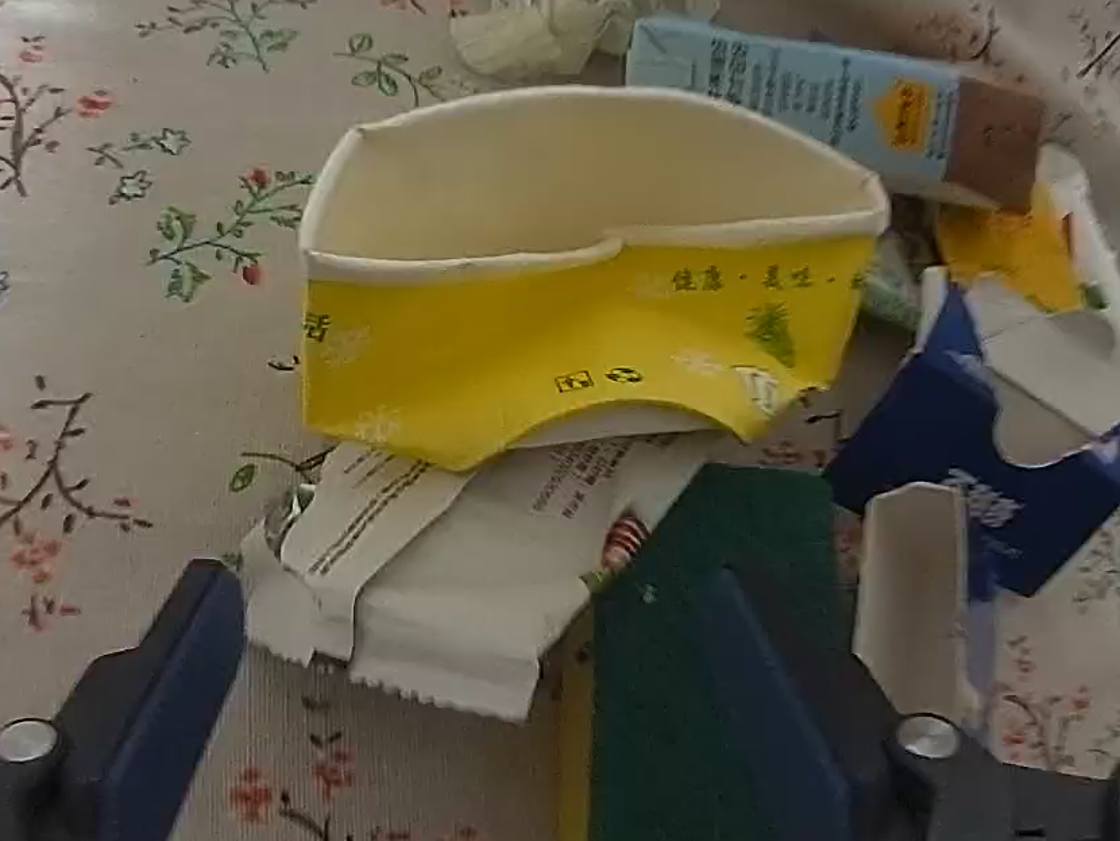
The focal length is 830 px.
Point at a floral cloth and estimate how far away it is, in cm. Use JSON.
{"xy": [37, 286], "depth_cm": 19.0}
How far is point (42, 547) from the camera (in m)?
0.164
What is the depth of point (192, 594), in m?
0.096
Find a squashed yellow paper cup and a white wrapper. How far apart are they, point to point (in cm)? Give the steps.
Squashed yellow paper cup: pixel (571, 286), depth: about 15.0 cm
White wrapper: pixel (423, 594), depth: about 14.8 cm
Gap in the image plane: about 6.2 cm
Depth gap = 15.0 - 14.8 = 0.2 cm
Total distance = sqrt(gap in the image plane^2 + depth gap^2) = sqrt(6.2^2 + 0.2^2) = 6.2 cm
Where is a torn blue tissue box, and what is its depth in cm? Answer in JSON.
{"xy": [995, 459], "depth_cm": 18.5}
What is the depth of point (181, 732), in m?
0.083
